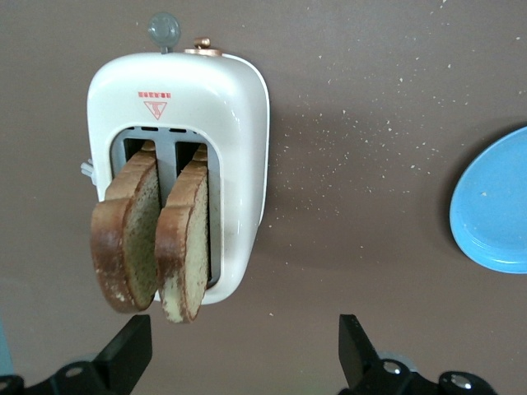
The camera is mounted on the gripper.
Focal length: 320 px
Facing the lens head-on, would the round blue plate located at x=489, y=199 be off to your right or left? left
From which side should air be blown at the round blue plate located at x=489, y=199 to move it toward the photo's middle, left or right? right
